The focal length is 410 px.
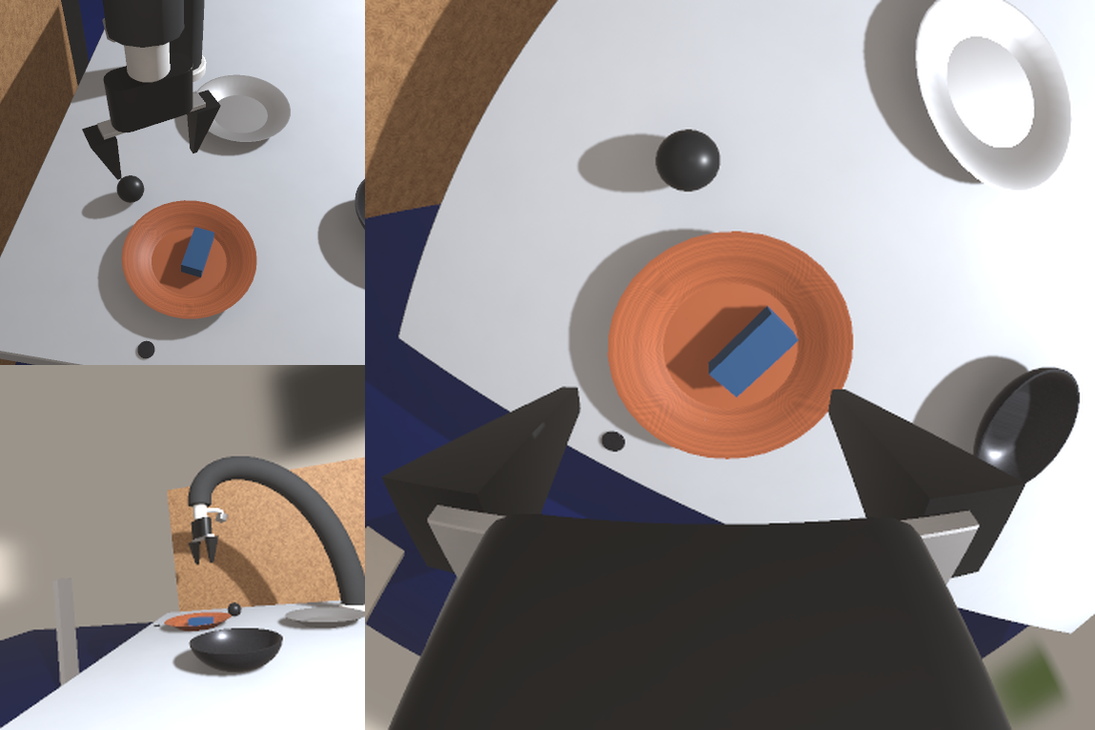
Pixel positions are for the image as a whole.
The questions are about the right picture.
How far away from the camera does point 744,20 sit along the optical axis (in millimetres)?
219

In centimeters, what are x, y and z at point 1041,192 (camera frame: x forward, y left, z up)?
(28.1, -29.5, 16.0)

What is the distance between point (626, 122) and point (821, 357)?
235 mm

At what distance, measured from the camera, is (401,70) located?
0.930 ft

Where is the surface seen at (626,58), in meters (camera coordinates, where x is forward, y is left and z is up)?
(0.226, 0.071, 0.219)

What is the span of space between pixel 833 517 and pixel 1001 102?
17.56 inches

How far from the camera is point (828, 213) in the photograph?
28.6 centimetres

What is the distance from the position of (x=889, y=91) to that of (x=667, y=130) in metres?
0.172

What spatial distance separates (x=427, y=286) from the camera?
281 millimetres

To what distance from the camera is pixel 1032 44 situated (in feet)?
0.682

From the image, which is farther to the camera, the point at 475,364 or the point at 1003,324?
the point at 1003,324

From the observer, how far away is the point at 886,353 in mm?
339

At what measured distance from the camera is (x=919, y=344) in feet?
1.108

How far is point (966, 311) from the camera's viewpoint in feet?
1.073

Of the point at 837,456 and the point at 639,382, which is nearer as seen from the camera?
the point at 639,382

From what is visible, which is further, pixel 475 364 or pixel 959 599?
pixel 959 599

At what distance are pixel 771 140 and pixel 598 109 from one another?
0.417 ft
